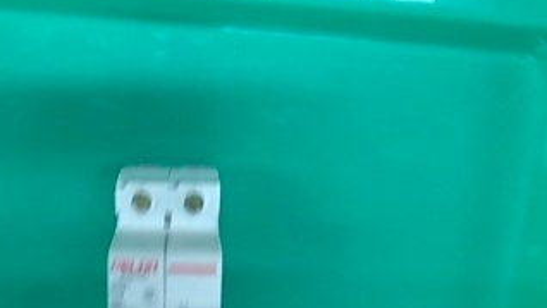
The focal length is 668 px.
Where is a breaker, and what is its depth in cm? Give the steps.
Location: (166, 279)
Opposite edges: (109, 278), (220, 278)
Span in the image = 220 − 109 = 111 px
Real span ≈ 3.5 cm
Depth = focal length × real span ÷ span in the image = 668 × 3.5 ÷ 111 = 21.1 cm
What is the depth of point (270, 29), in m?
0.256
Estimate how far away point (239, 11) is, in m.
0.245
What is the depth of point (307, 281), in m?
0.277
